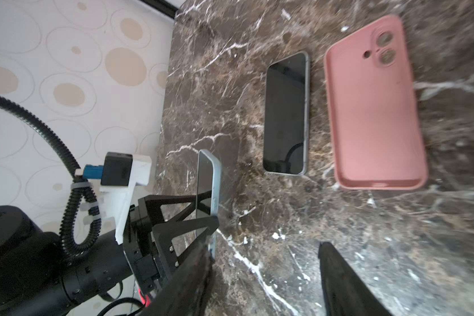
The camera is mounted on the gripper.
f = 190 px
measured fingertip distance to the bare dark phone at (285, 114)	0.18 m
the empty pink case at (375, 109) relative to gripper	0.11 m to the right; 0.03 m up; 0.12 m forward
